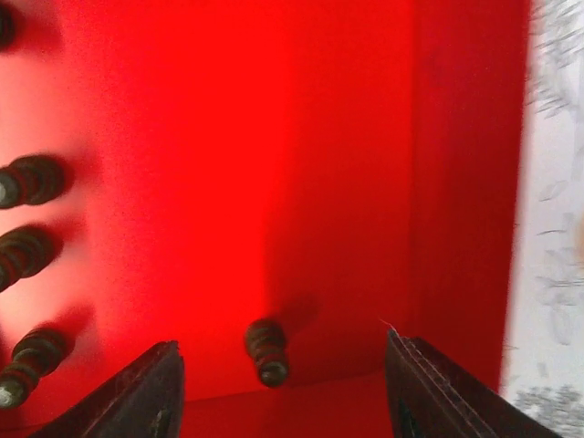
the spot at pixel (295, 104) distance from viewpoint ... 13 centimeters
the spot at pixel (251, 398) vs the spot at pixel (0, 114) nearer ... The spot at pixel (0, 114)
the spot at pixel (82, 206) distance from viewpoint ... 13 centimeters
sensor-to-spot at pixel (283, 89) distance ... 13 centimeters
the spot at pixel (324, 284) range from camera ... 15 centimeters
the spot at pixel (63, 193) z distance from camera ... 12 centimeters
